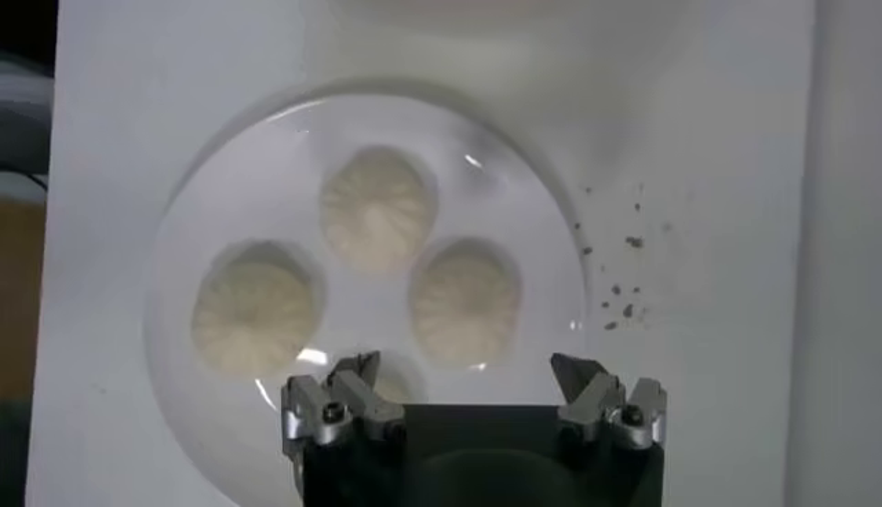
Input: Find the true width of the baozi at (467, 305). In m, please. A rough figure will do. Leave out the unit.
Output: 0.08
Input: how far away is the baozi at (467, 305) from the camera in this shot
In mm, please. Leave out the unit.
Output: 344
